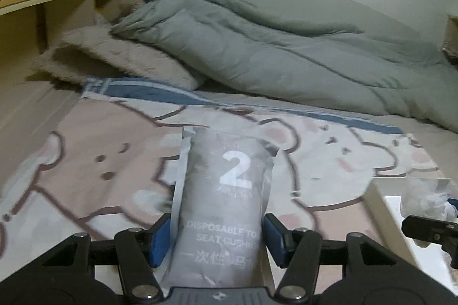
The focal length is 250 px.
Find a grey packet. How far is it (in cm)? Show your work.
Pixel: (223, 178)
Edge pixels: (172, 208), (261, 221)
Span in the image = sqrt((261 - 172)**2 + (221 - 208)**2) = 90 px
Actual span ~ 5.2 cm
Depth = focal length * actual span / span in the image = 250 * 5.2 / 90 = 14.4 cm
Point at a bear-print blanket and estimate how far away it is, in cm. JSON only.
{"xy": [102, 174], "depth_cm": 39.0}
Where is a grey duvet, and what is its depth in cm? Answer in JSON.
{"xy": [339, 67], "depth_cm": 76.0}
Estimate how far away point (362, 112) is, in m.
0.767
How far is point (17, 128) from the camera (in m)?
0.441
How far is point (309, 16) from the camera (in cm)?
105.5
